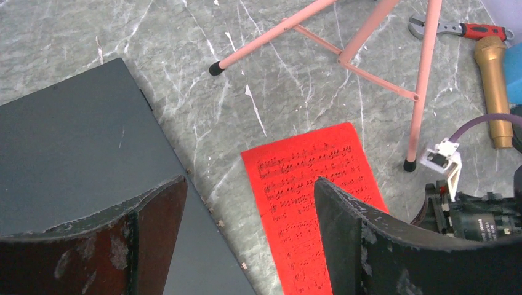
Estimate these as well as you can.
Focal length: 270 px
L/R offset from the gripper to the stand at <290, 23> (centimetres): right 4.4
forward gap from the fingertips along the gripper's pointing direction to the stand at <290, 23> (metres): 0.277
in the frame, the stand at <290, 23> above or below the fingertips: above
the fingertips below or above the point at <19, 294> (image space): above
